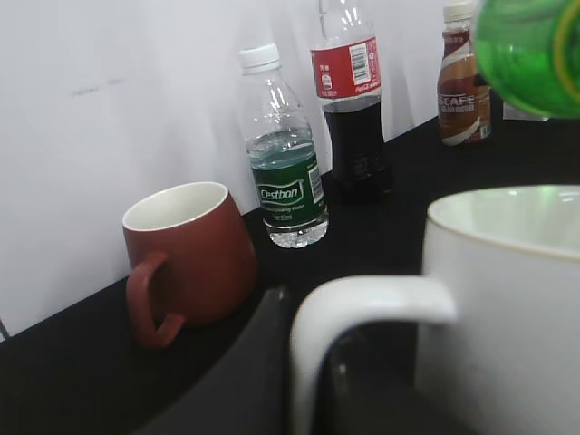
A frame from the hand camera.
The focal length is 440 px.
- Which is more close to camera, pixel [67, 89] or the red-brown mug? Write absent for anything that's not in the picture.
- The red-brown mug.
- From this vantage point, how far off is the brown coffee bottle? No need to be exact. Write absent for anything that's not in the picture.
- 25 cm.
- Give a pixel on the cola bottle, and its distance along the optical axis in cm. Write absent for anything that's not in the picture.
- [352, 101], 22 cm
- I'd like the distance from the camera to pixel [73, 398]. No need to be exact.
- 16 cm.
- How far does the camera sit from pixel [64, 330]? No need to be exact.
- 20 cm.
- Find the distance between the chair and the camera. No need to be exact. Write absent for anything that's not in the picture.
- absent
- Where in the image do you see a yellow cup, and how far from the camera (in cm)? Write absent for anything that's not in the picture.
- absent
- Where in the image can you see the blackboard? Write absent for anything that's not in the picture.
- absent
